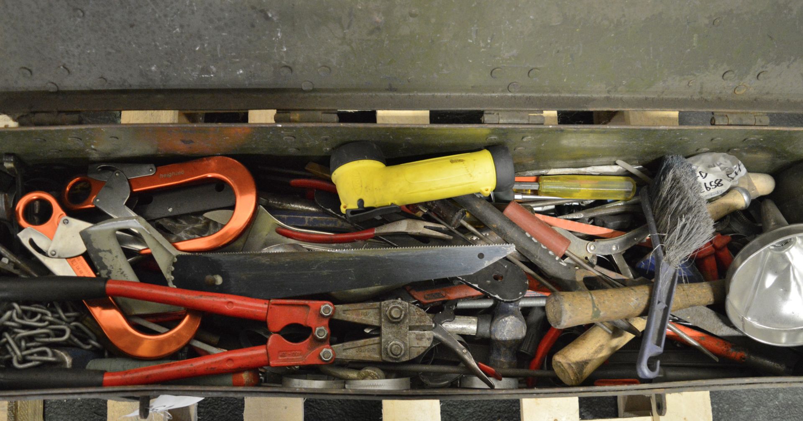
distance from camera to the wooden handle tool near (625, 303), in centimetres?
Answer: 82.8 centimetres
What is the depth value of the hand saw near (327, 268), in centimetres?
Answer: 83.9 centimetres
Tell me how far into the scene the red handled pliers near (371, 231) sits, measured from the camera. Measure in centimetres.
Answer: 87.5 centimetres
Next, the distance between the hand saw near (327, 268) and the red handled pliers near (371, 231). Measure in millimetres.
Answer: 73 millimetres
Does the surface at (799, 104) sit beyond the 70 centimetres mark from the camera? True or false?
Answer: True
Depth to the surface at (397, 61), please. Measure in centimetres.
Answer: 85.4 centimetres
